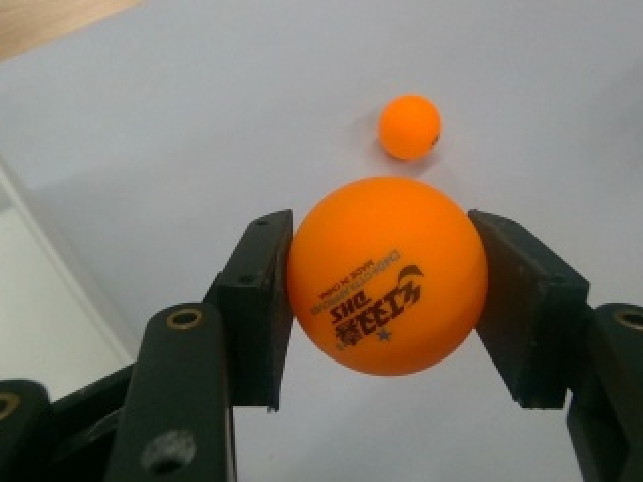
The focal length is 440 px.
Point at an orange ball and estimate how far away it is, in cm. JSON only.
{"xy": [410, 121], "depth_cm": 26.6}
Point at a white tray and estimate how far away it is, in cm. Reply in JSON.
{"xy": [15, 320], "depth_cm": 22.3}
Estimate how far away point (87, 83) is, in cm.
29.9
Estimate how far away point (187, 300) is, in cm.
24.0
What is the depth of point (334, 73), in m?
0.324
